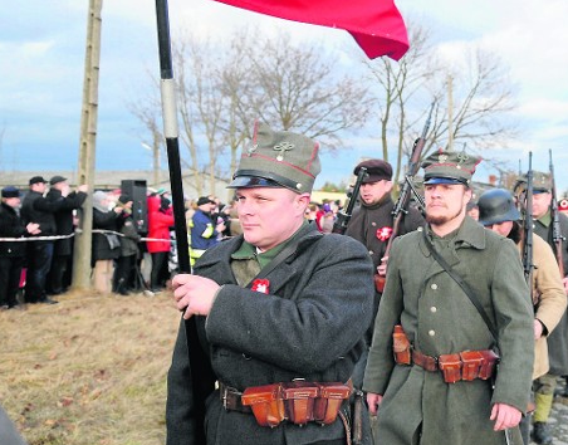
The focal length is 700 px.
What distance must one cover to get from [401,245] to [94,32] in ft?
29.3

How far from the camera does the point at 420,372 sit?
12.3 ft

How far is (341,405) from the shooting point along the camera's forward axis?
2.62m

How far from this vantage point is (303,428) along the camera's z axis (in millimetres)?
2502

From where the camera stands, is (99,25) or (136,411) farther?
(99,25)

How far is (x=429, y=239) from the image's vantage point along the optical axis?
3992mm

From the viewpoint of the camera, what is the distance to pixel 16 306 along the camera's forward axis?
33.4ft

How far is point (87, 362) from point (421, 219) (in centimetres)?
371

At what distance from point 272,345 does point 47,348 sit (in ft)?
20.4

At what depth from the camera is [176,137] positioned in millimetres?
2252

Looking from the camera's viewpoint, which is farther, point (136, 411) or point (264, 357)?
point (136, 411)

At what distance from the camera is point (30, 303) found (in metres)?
10.6

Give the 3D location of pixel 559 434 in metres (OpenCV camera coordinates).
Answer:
(2.42, 1.85, 6.18)

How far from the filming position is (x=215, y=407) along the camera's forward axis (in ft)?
8.82

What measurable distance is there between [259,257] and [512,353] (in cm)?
156

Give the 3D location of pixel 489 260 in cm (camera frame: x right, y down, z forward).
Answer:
(110, 21, 376)

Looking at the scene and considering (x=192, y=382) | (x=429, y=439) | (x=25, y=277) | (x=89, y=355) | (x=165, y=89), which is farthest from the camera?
(x=25, y=277)

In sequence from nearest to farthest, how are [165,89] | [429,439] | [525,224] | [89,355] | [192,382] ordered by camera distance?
[165,89], [192,382], [429,439], [525,224], [89,355]

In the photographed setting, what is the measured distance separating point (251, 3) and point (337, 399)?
2.07 m

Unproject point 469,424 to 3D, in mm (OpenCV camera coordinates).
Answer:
(947, 1028, 3612)

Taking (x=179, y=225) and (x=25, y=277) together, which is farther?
(x=25, y=277)

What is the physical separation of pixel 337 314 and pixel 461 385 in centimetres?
156

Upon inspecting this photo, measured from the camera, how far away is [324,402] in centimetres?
250
